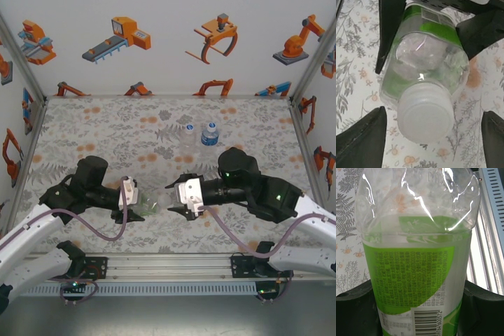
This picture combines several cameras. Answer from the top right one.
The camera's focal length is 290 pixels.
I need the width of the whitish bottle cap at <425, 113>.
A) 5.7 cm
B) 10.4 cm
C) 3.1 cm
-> C) 3.1 cm
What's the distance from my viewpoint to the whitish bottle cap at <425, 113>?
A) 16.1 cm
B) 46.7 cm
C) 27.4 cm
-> A) 16.1 cm
